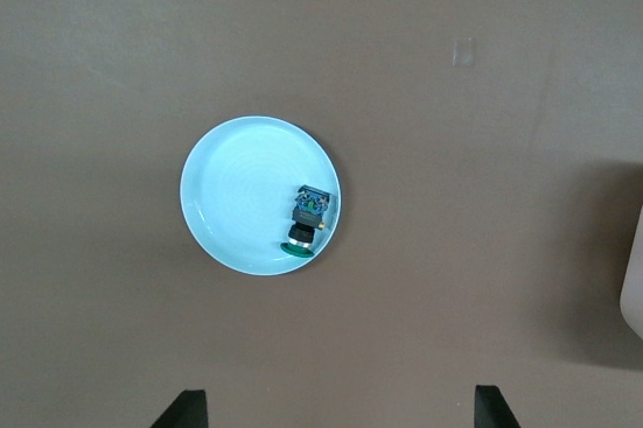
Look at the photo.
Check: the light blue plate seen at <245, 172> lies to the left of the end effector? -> Yes
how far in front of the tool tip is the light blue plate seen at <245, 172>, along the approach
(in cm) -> 36.5 cm forward.
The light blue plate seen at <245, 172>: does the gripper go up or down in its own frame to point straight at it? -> Up.
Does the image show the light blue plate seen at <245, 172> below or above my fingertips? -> Above.
